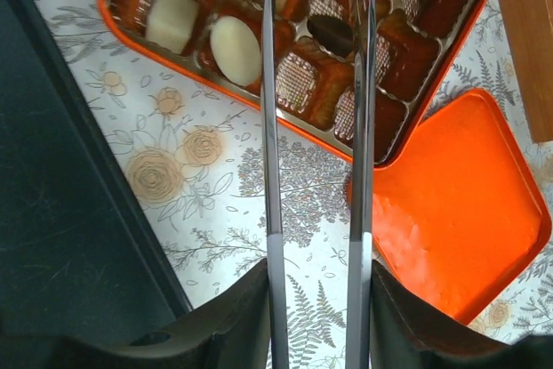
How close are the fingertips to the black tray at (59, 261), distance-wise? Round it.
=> 8 inches.
